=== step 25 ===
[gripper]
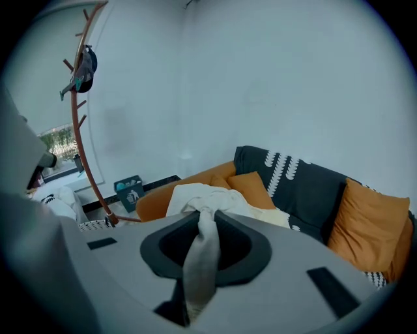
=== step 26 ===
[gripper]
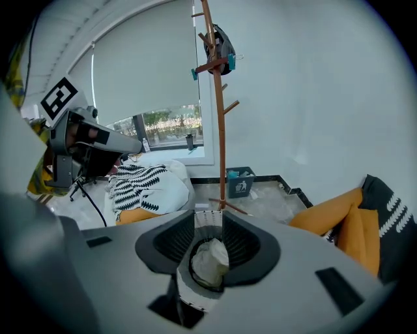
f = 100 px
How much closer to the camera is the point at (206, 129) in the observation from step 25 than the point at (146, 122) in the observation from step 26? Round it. 37cm
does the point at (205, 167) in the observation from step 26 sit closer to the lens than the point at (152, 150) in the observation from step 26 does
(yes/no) Yes
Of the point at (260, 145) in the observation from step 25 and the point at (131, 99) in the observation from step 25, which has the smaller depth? The point at (260, 145) in the observation from step 25
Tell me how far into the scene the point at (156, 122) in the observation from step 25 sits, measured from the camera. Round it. 93cm
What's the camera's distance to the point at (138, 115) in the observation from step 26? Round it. 111cm
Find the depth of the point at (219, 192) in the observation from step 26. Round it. 110cm
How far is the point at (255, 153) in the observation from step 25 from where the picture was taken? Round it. 56cm
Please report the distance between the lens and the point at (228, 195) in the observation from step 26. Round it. 97cm
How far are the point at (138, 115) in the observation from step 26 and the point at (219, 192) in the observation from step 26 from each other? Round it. 147cm
